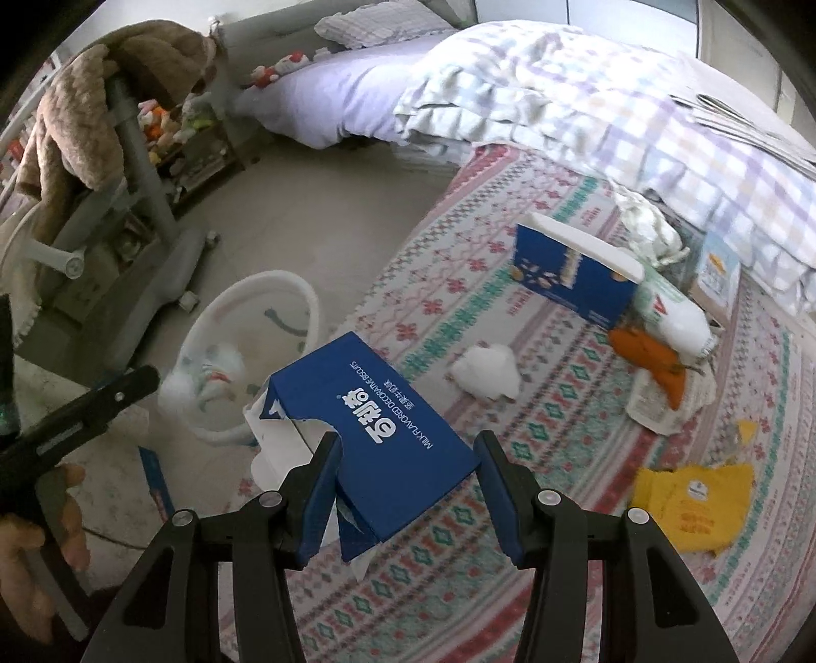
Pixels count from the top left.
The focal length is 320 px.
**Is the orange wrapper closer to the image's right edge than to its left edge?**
yes

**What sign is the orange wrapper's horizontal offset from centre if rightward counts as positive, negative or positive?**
positive

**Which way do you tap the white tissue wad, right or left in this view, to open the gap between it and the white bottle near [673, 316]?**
left

